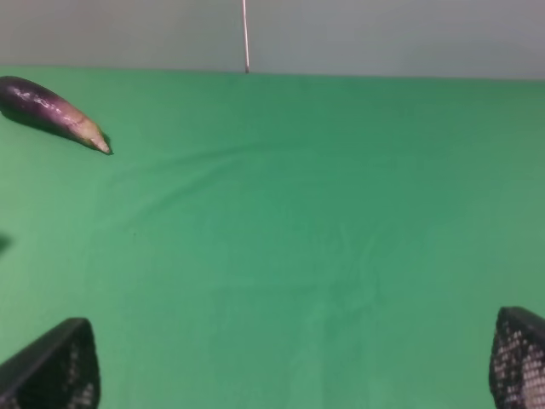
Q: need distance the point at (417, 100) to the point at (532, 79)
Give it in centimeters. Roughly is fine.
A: Around 16 cm
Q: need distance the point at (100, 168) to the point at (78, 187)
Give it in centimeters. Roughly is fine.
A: Around 3 cm
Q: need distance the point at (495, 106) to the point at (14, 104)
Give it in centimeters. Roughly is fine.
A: Around 56 cm
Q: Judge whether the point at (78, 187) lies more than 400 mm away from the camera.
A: Yes
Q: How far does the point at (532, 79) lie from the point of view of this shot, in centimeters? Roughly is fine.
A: Around 67 cm
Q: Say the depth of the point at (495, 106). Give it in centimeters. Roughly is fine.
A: Around 63 cm
